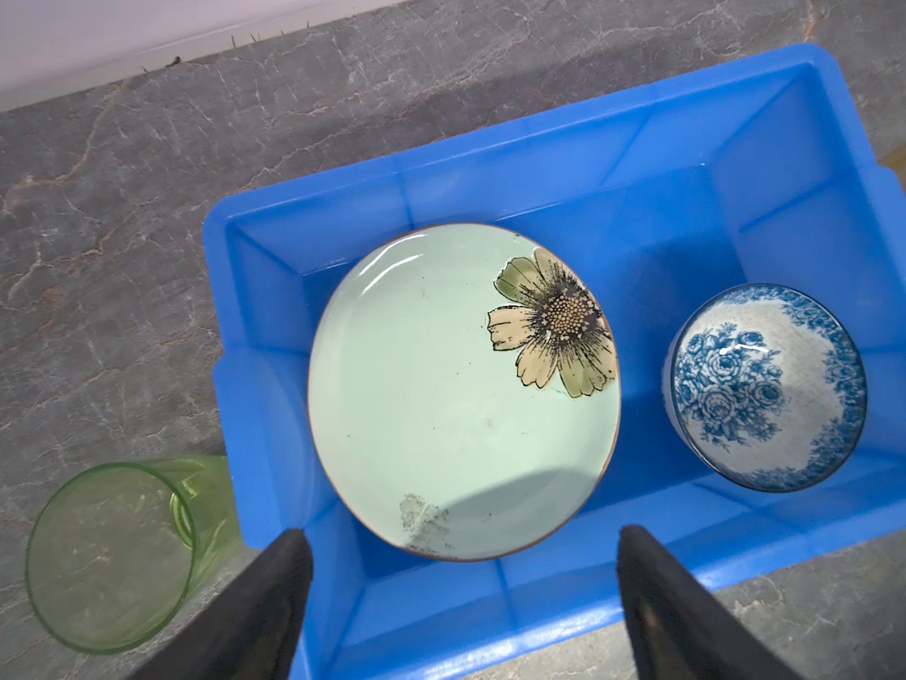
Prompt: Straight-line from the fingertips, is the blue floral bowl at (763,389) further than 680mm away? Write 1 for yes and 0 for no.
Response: 0

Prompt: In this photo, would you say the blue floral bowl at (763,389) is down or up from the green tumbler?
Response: Up.

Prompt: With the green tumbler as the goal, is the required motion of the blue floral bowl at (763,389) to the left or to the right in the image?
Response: Left.

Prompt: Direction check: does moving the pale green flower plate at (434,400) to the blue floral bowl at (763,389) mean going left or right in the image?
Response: Right.

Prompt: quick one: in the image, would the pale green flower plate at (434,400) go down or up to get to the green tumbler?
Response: Down.

